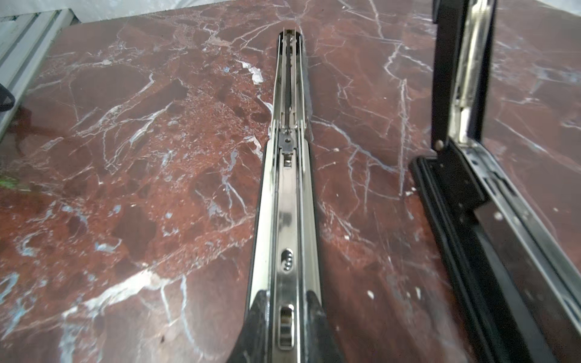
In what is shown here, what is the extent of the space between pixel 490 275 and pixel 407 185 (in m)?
0.062

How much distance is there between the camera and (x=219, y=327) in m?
0.105

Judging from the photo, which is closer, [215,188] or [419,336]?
[419,336]

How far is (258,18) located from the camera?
304 mm

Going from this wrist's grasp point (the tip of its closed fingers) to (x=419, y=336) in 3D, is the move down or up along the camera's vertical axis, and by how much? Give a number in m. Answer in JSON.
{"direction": "down", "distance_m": 0.021}

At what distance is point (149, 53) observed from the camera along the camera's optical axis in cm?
25.6

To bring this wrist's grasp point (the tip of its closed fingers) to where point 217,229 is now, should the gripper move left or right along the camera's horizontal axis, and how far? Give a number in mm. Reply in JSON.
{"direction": "left", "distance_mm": 41}

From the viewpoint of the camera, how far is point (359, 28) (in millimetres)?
280

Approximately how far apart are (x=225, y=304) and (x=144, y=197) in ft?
0.301

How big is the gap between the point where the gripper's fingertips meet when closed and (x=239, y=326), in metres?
0.030

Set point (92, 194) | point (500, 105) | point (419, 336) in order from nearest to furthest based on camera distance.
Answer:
1. point (419, 336)
2. point (92, 194)
3. point (500, 105)

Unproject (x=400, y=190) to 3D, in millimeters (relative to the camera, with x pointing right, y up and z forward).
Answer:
(83, -5, 145)

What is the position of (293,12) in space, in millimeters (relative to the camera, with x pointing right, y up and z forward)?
(17, 246, 314)

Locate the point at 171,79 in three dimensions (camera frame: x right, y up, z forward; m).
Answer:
(-0.122, 0.107, 0.224)

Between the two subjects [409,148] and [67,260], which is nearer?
[67,260]

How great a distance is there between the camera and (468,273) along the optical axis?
109mm

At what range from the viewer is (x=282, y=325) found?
0.262ft

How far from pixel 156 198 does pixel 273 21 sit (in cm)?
28.7

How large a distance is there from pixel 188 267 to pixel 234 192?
0.171ft

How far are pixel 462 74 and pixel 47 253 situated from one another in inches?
10.90

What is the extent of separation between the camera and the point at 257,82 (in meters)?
0.218

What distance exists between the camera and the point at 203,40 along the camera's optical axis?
270 millimetres

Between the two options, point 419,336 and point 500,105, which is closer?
point 419,336

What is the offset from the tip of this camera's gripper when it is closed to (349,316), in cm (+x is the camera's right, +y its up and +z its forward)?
(3.6, -1.4, 1.1)

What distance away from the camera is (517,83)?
208 mm

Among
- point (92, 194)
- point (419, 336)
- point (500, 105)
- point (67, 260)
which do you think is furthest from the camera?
point (500, 105)

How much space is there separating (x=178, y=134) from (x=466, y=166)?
20.9 centimetres
